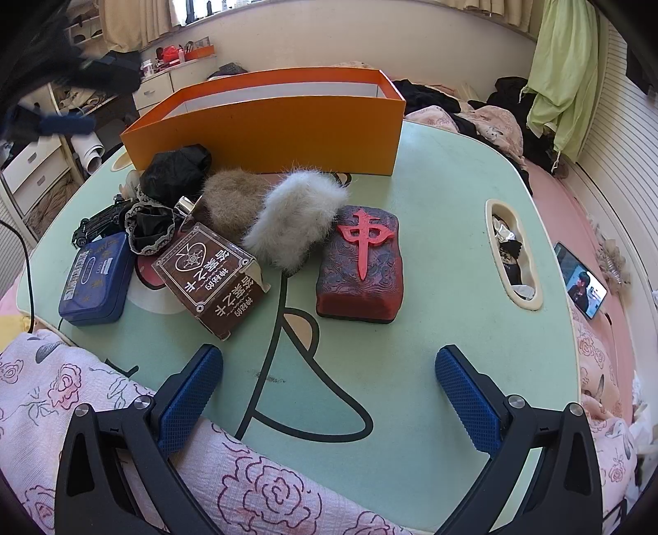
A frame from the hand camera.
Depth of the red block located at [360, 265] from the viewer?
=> 10.8 cm.
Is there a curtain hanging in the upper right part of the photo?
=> Yes, a light green curtain hangs there.
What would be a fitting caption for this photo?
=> A gripper reaches toward a small pale green table holding an assortment of little objects.
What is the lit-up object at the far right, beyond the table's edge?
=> A phone with its screen on
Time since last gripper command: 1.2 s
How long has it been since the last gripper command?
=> It has been 1.2 s since the last gripper command.
